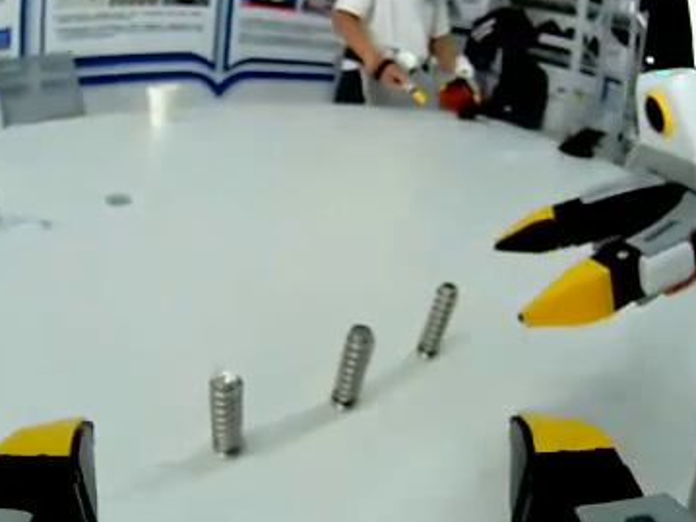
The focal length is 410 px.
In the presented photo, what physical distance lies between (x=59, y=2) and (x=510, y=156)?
203.0 cm

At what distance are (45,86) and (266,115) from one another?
1.184 metres

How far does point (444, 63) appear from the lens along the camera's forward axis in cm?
155.8

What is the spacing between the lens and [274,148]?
713 millimetres

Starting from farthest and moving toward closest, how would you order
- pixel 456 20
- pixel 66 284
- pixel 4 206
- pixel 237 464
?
pixel 456 20
pixel 4 206
pixel 66 284
pixel 237 464

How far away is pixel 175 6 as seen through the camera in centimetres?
170.5

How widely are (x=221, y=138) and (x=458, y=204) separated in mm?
457

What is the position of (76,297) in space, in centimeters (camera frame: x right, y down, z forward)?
(-21.3, 3.3, 27.4)

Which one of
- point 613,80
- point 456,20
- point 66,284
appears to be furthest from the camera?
point 613,80

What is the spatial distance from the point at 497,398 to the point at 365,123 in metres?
0.932

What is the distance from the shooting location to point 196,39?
6.184 feet

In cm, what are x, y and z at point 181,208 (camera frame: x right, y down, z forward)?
(-19.2, -5.9, 44.4)

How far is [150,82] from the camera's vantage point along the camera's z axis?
1848mm

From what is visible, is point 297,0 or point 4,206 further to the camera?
point 297,0

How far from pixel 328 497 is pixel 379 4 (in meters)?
1.558

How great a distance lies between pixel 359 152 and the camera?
771 mm

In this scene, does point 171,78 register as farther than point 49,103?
Yes

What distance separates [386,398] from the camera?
252 millimetres

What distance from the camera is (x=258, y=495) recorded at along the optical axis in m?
0.178

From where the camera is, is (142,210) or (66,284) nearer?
(66,284)

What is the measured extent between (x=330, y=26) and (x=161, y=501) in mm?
2753

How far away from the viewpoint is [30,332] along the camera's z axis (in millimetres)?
228

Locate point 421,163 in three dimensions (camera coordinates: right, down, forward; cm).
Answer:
(14.4, -18.3, 76.5)
